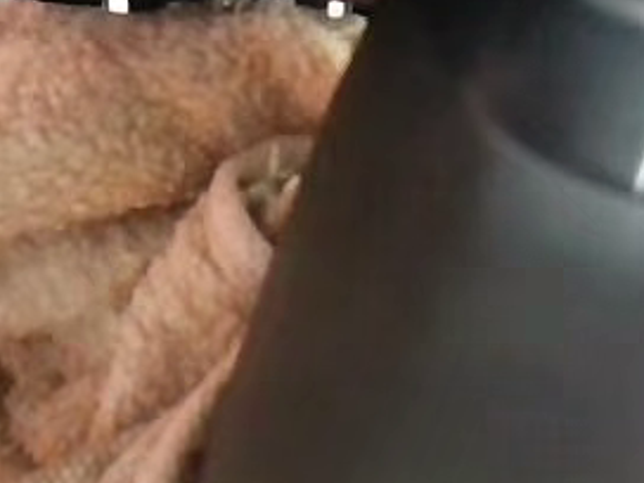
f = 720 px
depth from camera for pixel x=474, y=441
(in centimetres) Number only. 7.0
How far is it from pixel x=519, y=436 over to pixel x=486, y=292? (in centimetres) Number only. 1.4
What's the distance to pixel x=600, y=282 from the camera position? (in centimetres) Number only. 6.5
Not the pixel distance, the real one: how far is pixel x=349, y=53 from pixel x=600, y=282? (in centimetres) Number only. 3.3
